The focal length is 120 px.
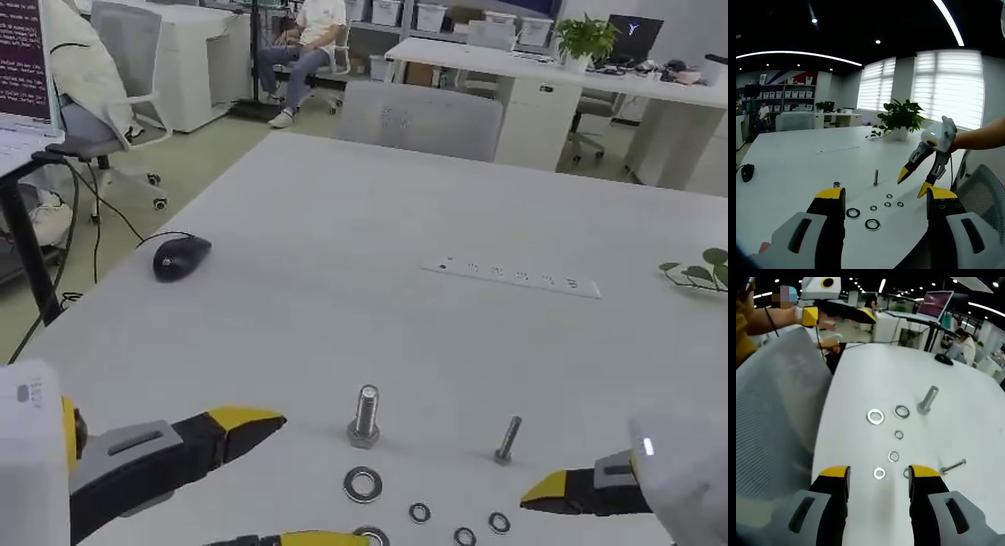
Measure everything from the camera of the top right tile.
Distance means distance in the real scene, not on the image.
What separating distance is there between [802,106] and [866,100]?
2481 millimetres

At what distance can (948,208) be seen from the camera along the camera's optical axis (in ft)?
0.20

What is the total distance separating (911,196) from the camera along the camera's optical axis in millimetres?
322

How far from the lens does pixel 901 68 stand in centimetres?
284.8

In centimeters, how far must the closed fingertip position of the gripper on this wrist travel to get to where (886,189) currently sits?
27.7

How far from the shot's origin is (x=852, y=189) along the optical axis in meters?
0.34

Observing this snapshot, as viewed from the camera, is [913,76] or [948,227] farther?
[913,76]

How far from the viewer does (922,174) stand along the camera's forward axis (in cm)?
46.4

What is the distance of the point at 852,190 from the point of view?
1.125 ft

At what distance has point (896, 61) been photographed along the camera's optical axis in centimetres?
297.1

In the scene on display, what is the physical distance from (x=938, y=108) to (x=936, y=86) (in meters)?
0.51

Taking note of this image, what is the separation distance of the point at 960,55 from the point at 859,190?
117.30 inches

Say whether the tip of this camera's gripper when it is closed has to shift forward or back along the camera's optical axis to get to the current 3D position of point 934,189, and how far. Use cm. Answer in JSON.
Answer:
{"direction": "back", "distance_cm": 2.1}

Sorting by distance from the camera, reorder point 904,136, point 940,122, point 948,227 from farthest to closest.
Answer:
point 904,136
point 940,122
point 948,227

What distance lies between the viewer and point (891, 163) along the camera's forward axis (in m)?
0.56

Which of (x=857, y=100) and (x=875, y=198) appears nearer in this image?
(x=875, y=198)

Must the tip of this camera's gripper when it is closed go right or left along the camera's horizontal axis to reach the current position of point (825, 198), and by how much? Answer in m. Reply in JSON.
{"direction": "left", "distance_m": 0.055}

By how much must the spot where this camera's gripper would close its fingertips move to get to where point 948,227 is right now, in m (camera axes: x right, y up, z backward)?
(0.029, 0.007, 0.071)

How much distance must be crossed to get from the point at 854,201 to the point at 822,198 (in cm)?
24.7

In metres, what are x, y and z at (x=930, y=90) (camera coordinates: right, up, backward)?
(1.330, 0.994, -2.291)

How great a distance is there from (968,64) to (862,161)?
271.9cm

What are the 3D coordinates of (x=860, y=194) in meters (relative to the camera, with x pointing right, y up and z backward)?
(-0.035, -0.181, -0.324)

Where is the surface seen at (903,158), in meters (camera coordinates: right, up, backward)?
(0.180, -0.135, -0.628)

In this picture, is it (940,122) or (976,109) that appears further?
(976,109)

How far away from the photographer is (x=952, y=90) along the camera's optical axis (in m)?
1.89

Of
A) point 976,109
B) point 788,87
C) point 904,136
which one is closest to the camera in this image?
point 904,136

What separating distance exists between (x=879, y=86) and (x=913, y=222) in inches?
153.27
